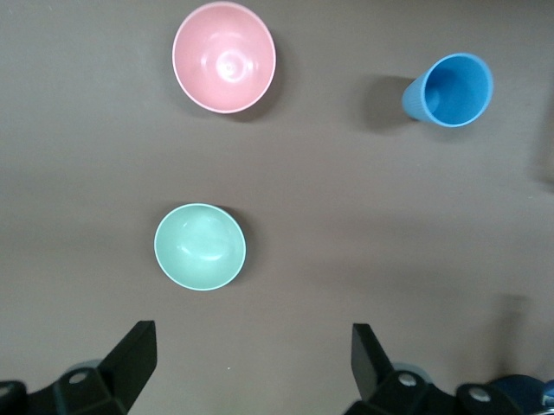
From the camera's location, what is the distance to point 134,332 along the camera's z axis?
5.36 inches

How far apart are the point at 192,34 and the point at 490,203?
509 mm

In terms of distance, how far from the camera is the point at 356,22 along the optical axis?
1.546 feet

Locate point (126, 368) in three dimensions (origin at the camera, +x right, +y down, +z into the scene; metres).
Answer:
(-0.056, 0.058, 0.121)

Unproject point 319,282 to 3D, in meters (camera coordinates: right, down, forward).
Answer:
(0.068, 0.122, 0.557)

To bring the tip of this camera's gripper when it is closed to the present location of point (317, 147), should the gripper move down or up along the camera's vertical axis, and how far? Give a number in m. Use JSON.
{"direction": "up", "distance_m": 0.153}

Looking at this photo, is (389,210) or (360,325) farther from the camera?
(389,210)

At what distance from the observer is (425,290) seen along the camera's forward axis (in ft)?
1.832

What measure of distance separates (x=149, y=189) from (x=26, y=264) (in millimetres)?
252

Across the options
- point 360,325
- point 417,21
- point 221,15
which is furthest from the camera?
point 417,21

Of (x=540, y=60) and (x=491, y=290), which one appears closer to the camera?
(x=540, y=60)

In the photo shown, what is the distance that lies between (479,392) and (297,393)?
58.3 centimetres

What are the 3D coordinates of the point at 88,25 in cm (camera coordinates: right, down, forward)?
(-27.3, -26.3, 47.5)

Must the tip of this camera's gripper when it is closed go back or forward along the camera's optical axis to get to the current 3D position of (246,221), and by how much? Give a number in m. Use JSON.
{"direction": "forward", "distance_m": 0.373}

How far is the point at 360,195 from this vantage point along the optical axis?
525 millimetres

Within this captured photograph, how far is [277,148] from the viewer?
51.0 centimetres

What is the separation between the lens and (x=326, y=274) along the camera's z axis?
554 mm

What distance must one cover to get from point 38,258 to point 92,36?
36.5 cm

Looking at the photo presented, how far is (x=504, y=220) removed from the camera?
531 mm

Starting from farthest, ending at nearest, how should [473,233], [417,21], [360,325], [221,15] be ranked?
[473,233] → [417,21] → [221,15] → [360,325]

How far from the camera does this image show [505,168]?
0.514m

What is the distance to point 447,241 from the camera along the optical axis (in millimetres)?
539

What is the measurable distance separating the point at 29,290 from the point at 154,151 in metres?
0.330

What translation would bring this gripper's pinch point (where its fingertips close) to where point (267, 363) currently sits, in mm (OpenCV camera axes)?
(-11, 215, 427)

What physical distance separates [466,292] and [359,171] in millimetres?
278

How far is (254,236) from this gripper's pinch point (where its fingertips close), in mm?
380

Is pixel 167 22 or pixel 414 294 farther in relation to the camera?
pixel 414 294
